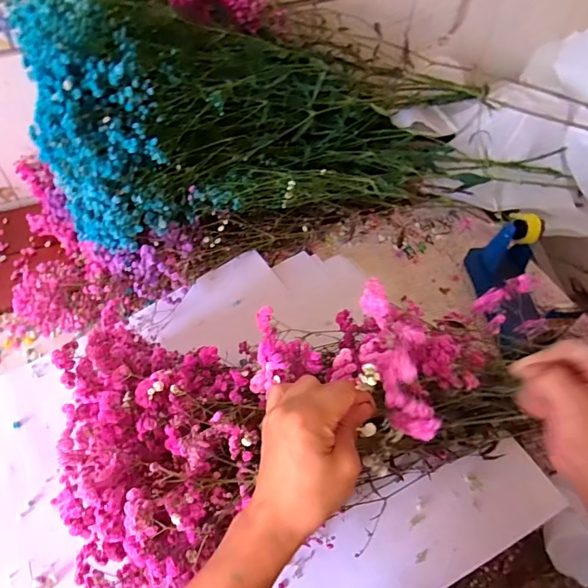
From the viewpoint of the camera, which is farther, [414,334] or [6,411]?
[6,411]

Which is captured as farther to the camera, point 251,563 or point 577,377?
point 577,377

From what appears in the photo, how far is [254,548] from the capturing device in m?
0.28

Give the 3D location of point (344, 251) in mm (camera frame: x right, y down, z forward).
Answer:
(84, -71, 788)

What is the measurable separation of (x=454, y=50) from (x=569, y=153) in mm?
324

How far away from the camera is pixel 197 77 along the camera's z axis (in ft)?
1.99

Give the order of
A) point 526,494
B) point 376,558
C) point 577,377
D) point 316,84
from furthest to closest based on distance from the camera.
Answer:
point 316,84 → point 526,494 → point 376,558 → point 577,377

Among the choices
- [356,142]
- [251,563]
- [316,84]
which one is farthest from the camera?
[356,142]

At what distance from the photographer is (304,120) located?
2.427ft

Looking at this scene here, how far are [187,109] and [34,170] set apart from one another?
0.36 metres

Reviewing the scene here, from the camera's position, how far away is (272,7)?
714mm

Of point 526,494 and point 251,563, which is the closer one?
point 251,563

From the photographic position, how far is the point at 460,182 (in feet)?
2.79

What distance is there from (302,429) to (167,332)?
1.237 feet

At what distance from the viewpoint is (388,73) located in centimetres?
83.5

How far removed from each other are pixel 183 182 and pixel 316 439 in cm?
47.1

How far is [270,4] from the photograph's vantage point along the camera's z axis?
2.330 feet

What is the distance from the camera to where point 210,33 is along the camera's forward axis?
65.6 centimetres

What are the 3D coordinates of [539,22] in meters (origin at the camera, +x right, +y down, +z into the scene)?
(0.535, -0.593, 1.109)

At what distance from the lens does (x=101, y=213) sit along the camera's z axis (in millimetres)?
589

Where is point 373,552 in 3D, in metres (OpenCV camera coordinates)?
(0.085, 0.283, 0.459)

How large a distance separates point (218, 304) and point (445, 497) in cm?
39.8

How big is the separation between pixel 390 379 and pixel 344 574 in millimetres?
250
